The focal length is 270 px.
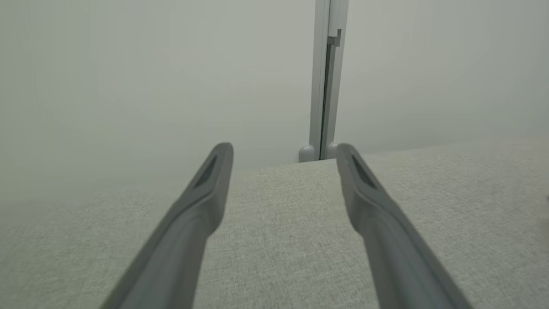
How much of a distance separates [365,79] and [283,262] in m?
0.51

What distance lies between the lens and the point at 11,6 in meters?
0.42

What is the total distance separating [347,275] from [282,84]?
44.4cm

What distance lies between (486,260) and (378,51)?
492 millimetres

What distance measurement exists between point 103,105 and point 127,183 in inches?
7.04

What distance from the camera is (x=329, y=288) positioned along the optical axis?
0.18m

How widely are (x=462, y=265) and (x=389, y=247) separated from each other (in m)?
0.17

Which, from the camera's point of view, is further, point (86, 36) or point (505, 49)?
point (505, 49)

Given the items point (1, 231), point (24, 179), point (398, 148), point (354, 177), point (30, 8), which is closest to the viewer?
point (354, 177)

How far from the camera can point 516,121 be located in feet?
2.40

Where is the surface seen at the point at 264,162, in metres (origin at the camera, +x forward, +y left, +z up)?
(0.647, 0.022, -0.020)

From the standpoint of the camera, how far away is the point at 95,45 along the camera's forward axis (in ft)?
1.55

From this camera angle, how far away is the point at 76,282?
197mm

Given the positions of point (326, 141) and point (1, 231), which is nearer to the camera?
point (1, 231)

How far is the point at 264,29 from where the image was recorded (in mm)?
506

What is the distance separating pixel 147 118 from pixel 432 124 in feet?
2.25

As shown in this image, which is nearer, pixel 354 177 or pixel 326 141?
pixel 354 177

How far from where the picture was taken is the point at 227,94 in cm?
55.5

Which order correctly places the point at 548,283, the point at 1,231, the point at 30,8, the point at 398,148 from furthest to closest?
1. the point at 398,148
2. the point at 30,8
3. the point at 1,231
4. the point at 548,283

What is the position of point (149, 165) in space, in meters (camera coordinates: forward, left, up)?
(0.602, 0.268, -0.022)

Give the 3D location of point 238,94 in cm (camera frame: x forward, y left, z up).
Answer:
(55.9, 7.4, 12.3)

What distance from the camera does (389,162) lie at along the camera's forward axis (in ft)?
1.07

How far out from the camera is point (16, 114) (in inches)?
19.92
